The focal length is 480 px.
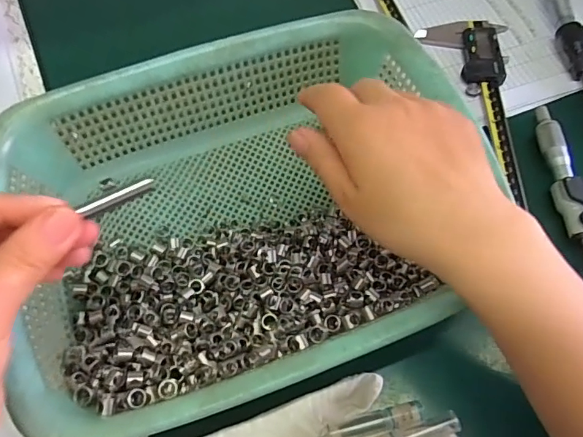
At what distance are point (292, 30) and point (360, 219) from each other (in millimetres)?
165

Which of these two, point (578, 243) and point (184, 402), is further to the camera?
point (578, 243)

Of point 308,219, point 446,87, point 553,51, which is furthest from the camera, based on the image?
point 553,51

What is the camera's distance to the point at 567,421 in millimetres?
237

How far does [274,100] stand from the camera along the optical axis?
38.0cm

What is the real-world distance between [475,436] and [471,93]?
0.27 m

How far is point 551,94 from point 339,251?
0.783ft

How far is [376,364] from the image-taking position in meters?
0.32

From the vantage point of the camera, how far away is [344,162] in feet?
0.80

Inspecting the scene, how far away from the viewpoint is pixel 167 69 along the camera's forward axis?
32.8 cm

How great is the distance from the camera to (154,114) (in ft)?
1.16

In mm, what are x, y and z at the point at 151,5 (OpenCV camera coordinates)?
(-138, -211, 483)

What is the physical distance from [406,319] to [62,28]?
1.518 ft

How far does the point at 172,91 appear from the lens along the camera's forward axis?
0.34 m

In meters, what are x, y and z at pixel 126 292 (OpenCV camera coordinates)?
(-0.110, 0.049, 0.327)

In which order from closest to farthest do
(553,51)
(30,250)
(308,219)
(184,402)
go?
(30,250)
(184,402)
(308,219)
(553,51)

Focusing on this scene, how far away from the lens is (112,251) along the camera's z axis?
339mm

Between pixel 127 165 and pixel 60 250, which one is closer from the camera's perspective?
pixel 60 250

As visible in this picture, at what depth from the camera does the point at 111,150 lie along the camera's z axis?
14.38 inches

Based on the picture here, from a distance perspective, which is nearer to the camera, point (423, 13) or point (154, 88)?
point (154, 88)

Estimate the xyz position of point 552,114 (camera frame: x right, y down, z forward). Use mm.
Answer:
(214, -85, 386)

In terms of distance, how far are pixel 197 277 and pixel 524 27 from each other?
367 mm

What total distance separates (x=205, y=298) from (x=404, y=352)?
140 millimetres
